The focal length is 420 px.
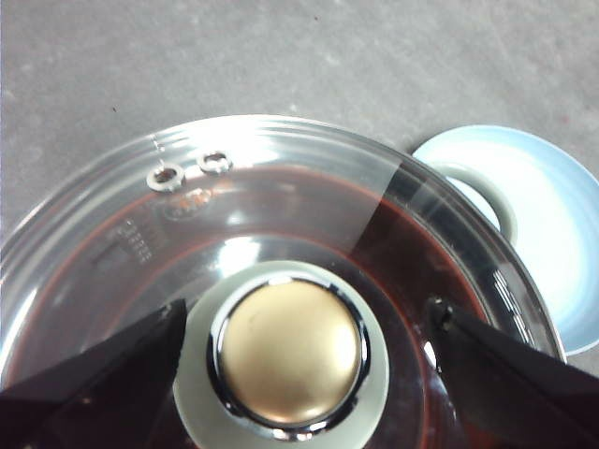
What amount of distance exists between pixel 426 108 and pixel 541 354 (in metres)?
0.360

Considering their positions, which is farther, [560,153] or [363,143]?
[560,153]

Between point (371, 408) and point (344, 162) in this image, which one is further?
point (344, 162)

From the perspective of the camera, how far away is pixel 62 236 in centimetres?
18.6

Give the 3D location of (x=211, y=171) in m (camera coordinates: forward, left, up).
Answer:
(0.209, 0.047, 0.026)

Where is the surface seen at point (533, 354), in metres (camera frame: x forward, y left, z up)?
(0.093, -0.049, -0.028)

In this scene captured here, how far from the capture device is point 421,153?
0.374 m

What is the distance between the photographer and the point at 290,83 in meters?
0.410

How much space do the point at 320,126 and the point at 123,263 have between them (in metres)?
0.122

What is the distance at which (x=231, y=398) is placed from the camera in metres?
0.113

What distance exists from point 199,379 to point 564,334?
0.302 meters

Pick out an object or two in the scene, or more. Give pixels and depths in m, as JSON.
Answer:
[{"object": "knob", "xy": [292, 351], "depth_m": 0.117}]

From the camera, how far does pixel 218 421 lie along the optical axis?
0.421 feet

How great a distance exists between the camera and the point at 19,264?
0.576 feet

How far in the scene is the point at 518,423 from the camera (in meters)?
0.088

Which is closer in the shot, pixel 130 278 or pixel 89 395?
pixel 89 395

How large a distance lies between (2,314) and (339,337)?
14.2cm

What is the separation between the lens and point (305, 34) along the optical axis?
0.440 meters
